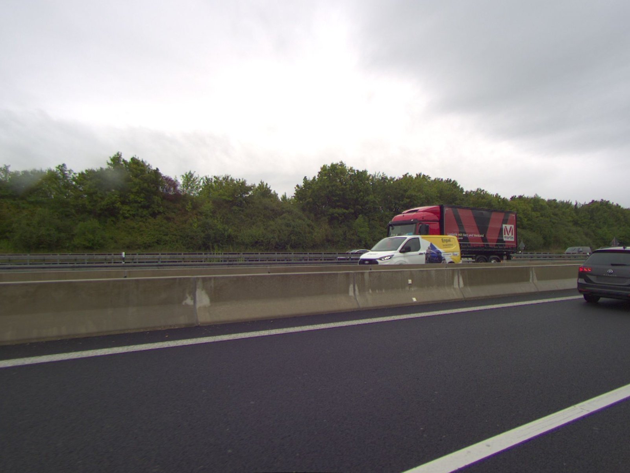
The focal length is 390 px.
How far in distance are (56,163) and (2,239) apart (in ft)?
33.0

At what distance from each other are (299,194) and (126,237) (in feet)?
84.8

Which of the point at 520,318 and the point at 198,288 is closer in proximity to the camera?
the point at 198,288

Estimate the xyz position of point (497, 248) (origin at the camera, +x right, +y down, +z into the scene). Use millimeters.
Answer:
(12608, 837, 27338)

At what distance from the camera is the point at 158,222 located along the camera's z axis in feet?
152

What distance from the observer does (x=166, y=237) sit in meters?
45.6

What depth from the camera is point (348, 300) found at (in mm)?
8345

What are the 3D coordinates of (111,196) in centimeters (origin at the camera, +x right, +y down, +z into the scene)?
(-2411, -450, 4490)

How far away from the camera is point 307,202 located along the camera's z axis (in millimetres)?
57989

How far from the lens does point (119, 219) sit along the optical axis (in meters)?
45.4

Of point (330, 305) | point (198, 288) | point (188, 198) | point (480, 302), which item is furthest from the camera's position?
point (188, 198)

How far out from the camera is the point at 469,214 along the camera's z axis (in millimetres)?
24079

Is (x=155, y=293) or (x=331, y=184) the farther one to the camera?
(x=331, y=184)

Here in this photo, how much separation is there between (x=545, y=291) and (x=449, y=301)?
13.4ft

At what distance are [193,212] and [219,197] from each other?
5.57 metres

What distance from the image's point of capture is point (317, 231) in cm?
5371

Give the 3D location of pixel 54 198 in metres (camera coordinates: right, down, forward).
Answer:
(-30.07, -4.21, 43.57)

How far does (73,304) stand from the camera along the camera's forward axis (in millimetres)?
5657

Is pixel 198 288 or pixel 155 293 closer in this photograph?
pixel 155 293

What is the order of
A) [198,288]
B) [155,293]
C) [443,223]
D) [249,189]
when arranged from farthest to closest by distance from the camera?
1. [249,189]
2. [443,223]
3. [198,288]
4. [155,293]

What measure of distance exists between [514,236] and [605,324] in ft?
69.2

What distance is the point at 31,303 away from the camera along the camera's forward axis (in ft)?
17.6

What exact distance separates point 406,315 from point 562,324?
273cm
